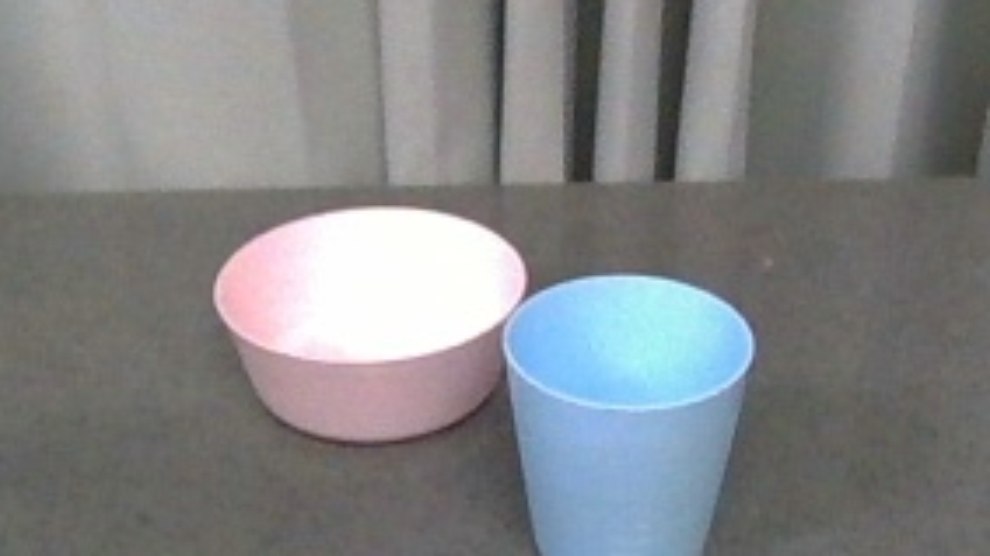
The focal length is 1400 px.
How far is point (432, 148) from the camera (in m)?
0.704
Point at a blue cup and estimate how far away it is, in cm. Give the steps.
Location: (627, 368)
Opposite edges: (519, 435), (732, 435)
Span in the image = 732 - 519 = 213 px
True span ≈ 6.5 cm
Depth = focal length · true span / span in the image = 1400 · 6.5 / 213 = 42.7 cm
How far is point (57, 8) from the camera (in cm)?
67.8
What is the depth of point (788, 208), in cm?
69.0
